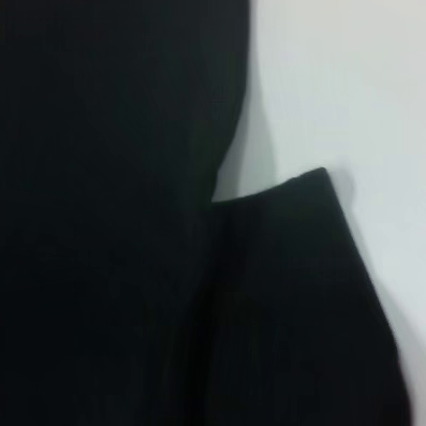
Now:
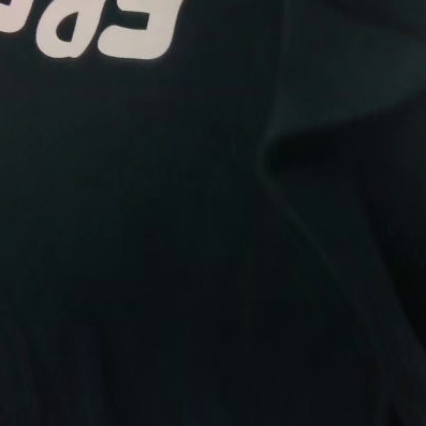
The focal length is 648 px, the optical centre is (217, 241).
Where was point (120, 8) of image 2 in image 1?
out of view
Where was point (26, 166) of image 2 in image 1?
out of view
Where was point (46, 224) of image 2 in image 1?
out of view
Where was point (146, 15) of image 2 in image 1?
out of view
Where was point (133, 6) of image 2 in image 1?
out of view
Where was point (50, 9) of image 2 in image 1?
out of view
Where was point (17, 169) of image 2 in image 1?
out of view
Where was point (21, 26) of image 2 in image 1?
out of view
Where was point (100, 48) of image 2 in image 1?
out of view
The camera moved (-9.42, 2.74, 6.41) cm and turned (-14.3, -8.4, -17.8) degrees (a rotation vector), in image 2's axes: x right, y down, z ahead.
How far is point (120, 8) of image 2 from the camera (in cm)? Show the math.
Same point in image 1: out of view, so can't triangulate
Estimated depth ≈ 28.3 cm
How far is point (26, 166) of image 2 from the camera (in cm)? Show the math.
Same point in image 1: out of view, so can't triangulate
Estimated depth ≈ 28.6 cm
